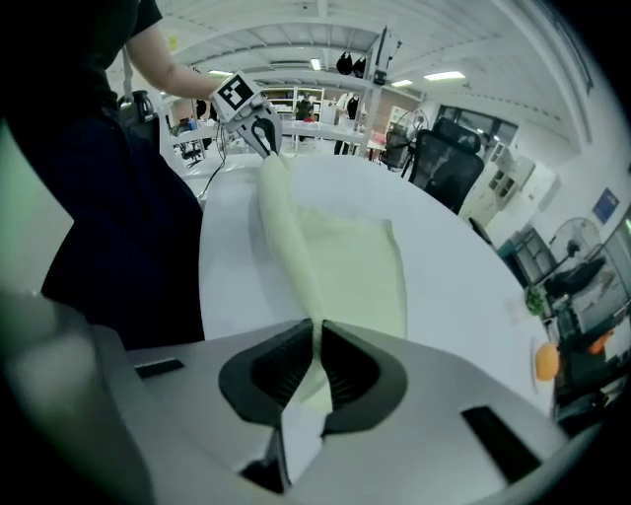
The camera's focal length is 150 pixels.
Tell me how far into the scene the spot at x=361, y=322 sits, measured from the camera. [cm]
14.9

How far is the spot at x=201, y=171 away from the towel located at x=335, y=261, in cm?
193.6

